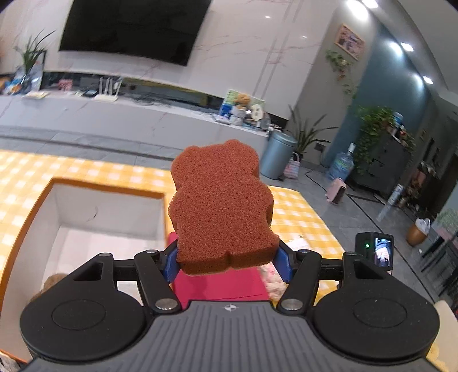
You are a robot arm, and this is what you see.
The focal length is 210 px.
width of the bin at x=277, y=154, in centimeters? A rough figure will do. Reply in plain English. The width of the bin at x=277, y=154 is 23 centimetres.
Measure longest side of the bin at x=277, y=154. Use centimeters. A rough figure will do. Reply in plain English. In real life, the bin at x=277, y=154 is about 44 centimetres long.
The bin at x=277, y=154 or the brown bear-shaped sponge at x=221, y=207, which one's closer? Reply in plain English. Checking the brown bear-shaped sponge at x=221, y=207 against the bin at x=277, y=154, the one with less depth is the brown bear-shaped sponge.
